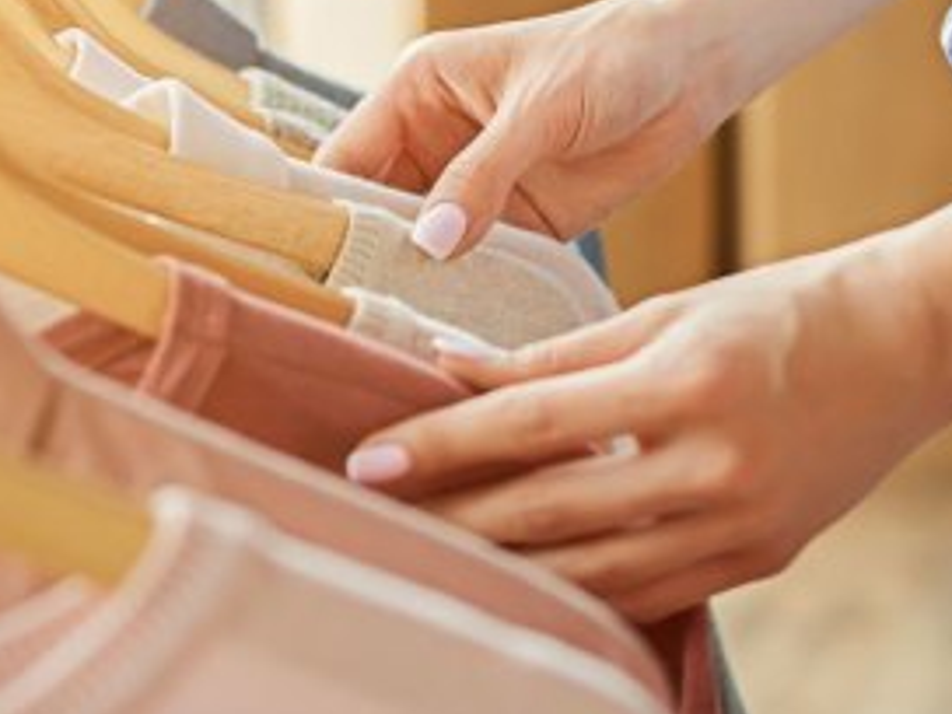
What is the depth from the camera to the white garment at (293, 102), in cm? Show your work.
Opposite edges: (240, 74), (339, 123)
Real span across the line of sight ≈ 5.1 cm
Apparent span = √((339 − 240)² + (123 − 74)²) = 110 px
Focal length ≈ 2580 px
Distance = focal length × real span / apparent span = 2580 × 5.1 / 110 = 119.6 cm
